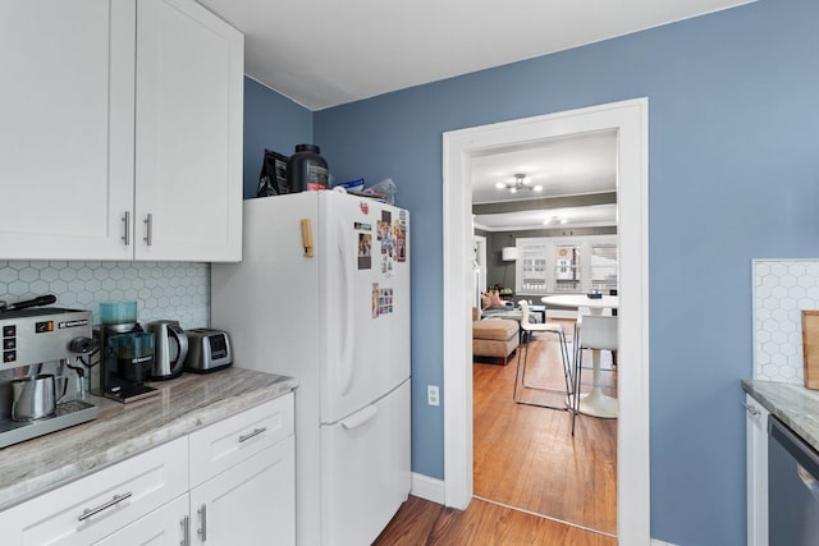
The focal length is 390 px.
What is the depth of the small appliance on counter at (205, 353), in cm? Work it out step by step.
Opposite edges: (186, 356), (233, 356)
Real span ≈ 20.6 cm
Span in the image = 233 - 186 = 47 px
Distance = focal length × real span / span in the image = 390 × 20.6 / 47 = 170.9 cm
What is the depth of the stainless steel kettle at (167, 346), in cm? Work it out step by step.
Opposite edges: (167, 319), (167, 379)
Real span ≈ 24.3 cm
Span in the image = 379 - 319 = 60 px
Distance = focal length × real span / span in the image = 390 × 24.3 / 60 = 157.9 cm
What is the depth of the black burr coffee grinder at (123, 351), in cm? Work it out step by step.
Opposite edges: (125, 301), (127, 402)
Real span ≈ 36.0 cm
Span in the image = √((127 - 125)² + (402 - 301)²) = 101 px
Distance = focal length × real span / span in the image = 390 × 36.0 / 101 = 139.0 cm
